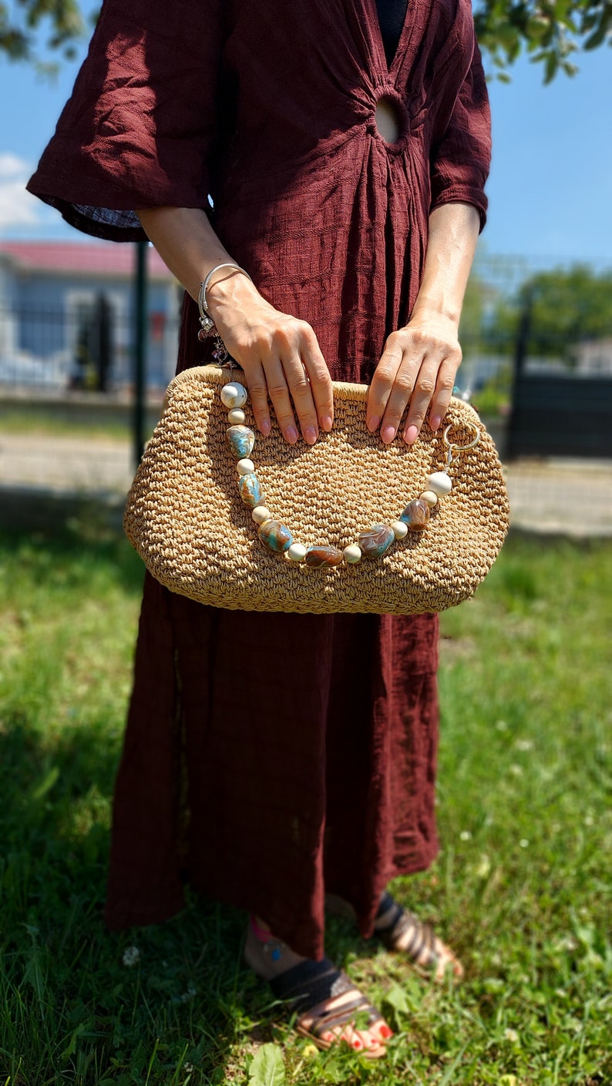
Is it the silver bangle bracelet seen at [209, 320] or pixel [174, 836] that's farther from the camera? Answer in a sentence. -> Of the silver bangle bracelet seen at [209, 320] and pixel [174, 836], the more distant from the viewpoint is pixel [174, 836].
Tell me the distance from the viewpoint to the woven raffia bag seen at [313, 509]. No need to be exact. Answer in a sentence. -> Looking through the camera, the woven raffia bag seen at [313, 509] is about 90 centimeters away.
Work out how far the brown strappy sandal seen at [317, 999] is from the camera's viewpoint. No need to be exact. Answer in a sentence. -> The distance between the camera and the brown strappy sandal seen at [317, 999] comes out to 111 centimeters.
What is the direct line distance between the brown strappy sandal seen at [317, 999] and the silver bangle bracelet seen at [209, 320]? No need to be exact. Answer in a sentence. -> The estimated distance from the silver bangle bracelet seen at [209, 320] to the brown strappy sandal seen at [317, 999] is 70 centimeters.
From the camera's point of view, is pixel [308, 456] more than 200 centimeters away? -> No
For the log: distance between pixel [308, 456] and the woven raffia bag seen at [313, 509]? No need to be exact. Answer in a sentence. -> The estimated distance from the woven raffia bag seen at [313, 509] to pixel [308, 456] is 5 centimeters.
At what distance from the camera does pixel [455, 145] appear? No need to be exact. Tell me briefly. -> The z-distance from the camera to pixel [455, 145] is 104 centimeters.
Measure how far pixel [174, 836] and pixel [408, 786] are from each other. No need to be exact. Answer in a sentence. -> Measured in 3D, the distance from pixel [174, 836] to pixel [408, 786] is 26 centimeters.
